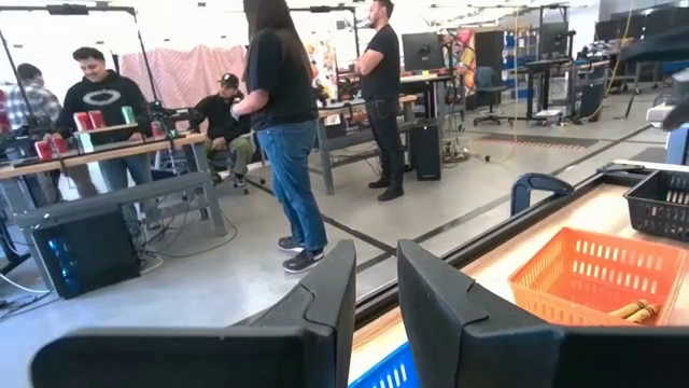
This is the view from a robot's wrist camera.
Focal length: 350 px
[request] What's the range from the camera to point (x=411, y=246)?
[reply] 10 cm
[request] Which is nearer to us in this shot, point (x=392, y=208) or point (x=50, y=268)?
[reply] point (x=50, y=268)
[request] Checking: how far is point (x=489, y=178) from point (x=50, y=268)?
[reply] 344 cm
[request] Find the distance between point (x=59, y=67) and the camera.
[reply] 283 cm
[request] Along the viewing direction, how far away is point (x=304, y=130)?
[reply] 174 cm
